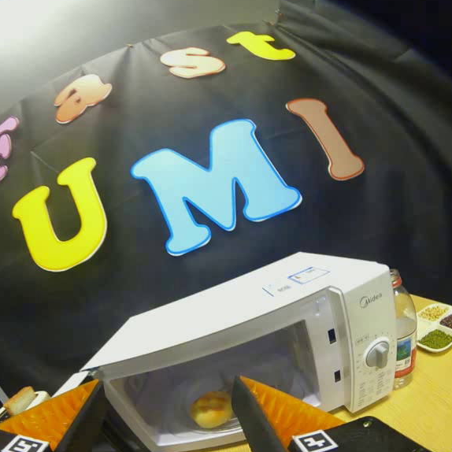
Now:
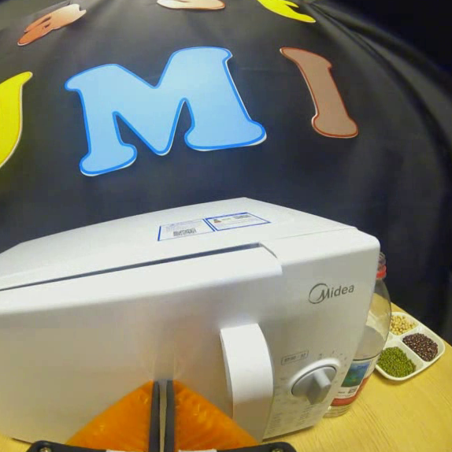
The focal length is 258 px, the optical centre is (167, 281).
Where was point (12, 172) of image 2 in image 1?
[101, 256]
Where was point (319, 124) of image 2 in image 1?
[334, 171]
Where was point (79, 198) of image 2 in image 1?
[169, 274]
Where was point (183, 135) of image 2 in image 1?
[242, 210]
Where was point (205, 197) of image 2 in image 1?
[270, 256]
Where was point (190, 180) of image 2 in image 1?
[255, 245]
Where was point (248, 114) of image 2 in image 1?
[284, 181]
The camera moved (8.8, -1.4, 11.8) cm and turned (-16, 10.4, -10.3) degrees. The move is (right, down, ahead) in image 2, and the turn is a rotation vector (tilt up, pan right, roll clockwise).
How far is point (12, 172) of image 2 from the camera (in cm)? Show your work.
In image 1: (101, 256)
Lens distortion: too large to triangulate
Estimated depth ≈ 41.6 cm
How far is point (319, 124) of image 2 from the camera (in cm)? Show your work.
In image 1: (334, 171)
Lens distortion: too large to triangulate
Estimated depth ≈ 33.9 cm
